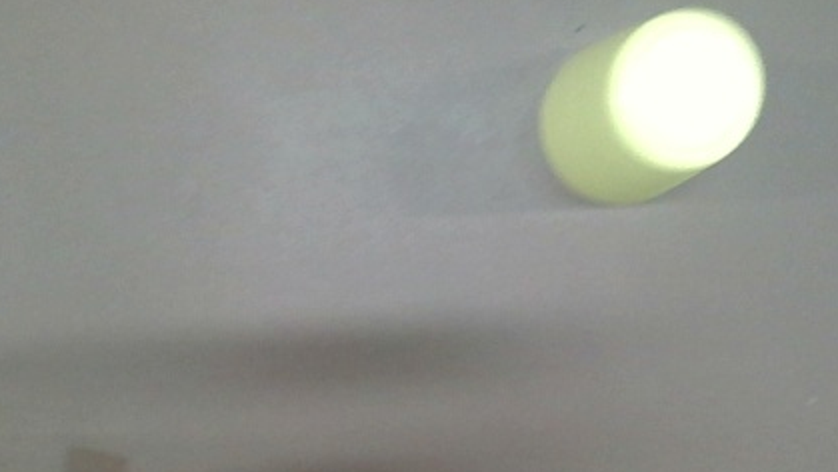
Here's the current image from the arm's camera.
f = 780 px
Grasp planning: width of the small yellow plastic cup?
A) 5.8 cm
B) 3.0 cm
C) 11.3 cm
A

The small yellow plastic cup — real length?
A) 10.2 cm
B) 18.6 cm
A

